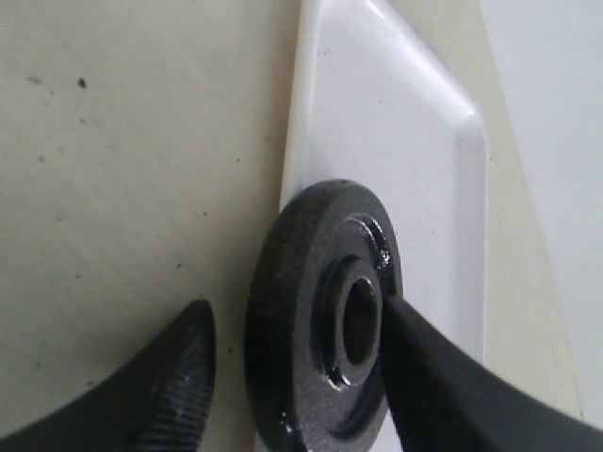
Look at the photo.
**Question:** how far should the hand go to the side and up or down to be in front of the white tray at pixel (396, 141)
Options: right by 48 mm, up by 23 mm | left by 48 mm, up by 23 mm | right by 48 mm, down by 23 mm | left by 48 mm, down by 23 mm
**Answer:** right by 48 mm, up by 23 mm

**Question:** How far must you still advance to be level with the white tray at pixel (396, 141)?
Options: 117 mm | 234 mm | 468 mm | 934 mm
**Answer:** 117 mm

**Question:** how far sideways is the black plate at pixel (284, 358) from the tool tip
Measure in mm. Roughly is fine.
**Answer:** Left by 3 mm.

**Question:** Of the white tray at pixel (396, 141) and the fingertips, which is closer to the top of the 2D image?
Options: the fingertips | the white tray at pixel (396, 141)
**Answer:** the white tray at pixel (396, 141)

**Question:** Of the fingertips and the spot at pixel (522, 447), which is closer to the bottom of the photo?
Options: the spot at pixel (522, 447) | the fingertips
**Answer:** the spot at pixel (522, 447)

